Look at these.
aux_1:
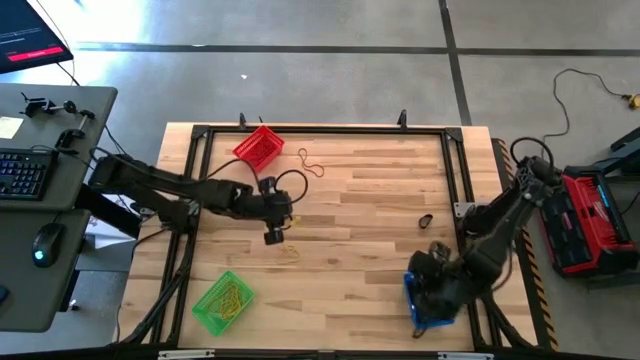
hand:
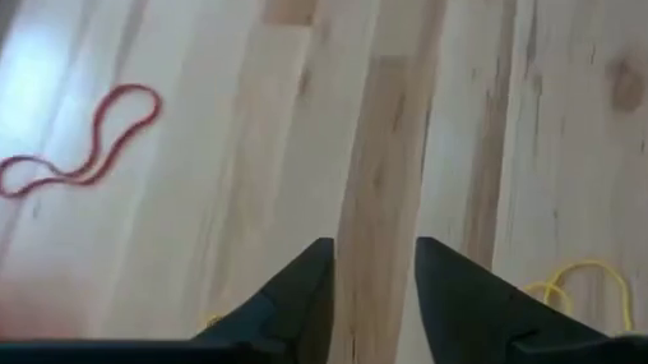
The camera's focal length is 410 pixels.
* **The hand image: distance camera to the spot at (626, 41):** 23.7 centimetres
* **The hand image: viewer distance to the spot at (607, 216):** 21.5 centimetres
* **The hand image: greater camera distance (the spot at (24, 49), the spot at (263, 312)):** the spot at (24, 49)
